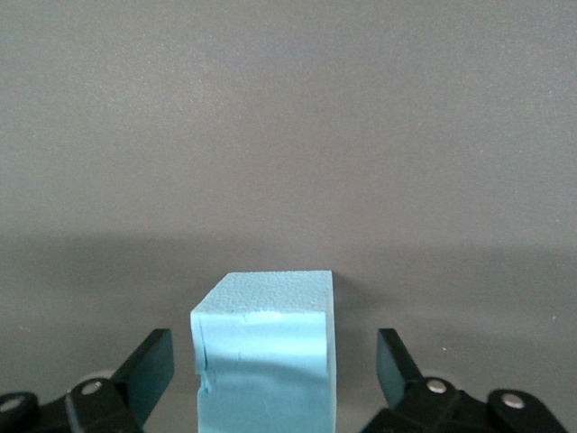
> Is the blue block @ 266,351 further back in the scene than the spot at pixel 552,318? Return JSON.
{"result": false}
